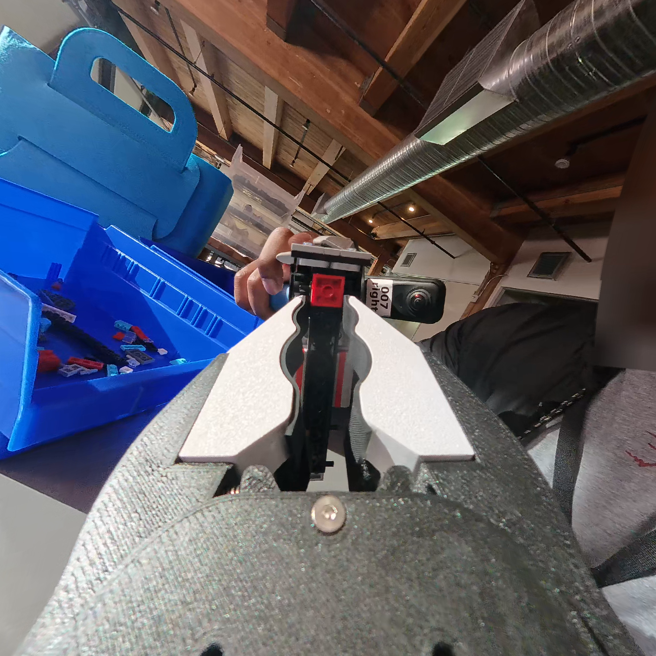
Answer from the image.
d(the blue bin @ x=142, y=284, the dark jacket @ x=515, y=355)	47.6 cm
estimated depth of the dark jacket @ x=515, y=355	34.0 cm
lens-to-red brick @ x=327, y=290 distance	13.5 cm
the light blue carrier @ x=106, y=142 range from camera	40.8 cm
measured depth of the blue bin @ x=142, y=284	35.0 cm
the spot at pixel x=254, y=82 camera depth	434.5 cm
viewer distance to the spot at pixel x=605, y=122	235.0 cm
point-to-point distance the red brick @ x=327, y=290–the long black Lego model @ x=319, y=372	4.3 cm
